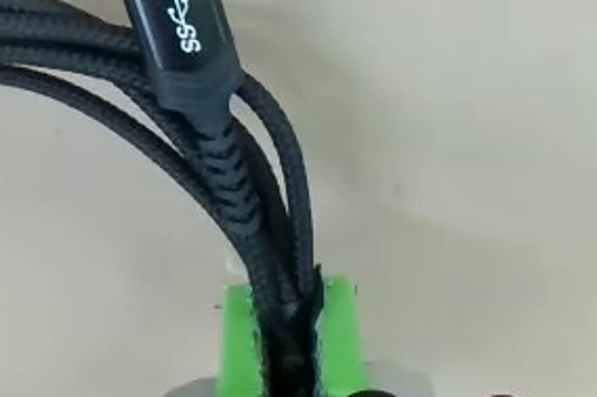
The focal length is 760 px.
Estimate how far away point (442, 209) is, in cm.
18.6
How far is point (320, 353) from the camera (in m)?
0.126
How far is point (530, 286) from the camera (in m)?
0.198
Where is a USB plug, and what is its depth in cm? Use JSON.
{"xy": [173, 3], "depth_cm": 11.2}
